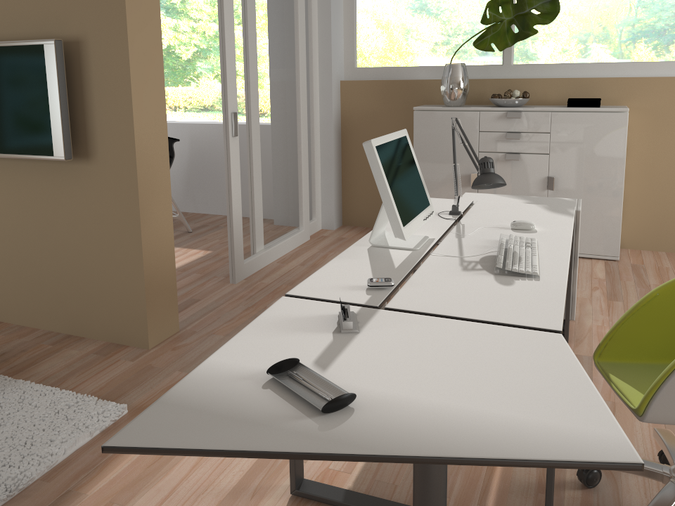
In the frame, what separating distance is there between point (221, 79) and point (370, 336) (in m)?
2.64

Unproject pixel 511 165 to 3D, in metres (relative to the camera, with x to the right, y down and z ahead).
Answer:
(1.30, -0.65, 4.58)

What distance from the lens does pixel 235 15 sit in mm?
3805

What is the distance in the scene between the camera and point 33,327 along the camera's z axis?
11.4 feet

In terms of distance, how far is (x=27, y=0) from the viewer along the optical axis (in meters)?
2.92

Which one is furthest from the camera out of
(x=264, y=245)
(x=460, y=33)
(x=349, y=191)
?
(x=349, y=191)

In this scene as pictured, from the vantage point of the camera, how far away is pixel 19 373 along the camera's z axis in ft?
9.74

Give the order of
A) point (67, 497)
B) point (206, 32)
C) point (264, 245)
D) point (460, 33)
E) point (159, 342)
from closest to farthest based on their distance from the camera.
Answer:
point (67, 497), point (159, 342), point (264, 245), point (460, 33), point (206, 32)

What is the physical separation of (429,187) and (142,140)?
2543mm

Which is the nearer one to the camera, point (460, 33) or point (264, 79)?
point (264, 79)

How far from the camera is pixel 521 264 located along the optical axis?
2114mm

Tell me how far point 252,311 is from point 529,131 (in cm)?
240

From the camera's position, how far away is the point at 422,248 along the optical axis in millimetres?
2392

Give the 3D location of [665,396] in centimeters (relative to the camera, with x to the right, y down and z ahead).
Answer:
(86, 37, 169)

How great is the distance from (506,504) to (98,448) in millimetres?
1464

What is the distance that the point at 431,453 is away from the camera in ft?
3.76

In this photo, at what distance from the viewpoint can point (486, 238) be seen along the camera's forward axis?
99.1 inches

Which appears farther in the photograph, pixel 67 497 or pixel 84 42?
pixel 84 42

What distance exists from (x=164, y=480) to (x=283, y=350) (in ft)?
3.17

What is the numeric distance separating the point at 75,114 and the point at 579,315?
291 centimetres

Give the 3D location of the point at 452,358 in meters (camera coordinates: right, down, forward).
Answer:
(0.27, 0.24, 1.50)

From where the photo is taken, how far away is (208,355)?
313 centimetres

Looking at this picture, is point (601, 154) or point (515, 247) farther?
point (601, 154)
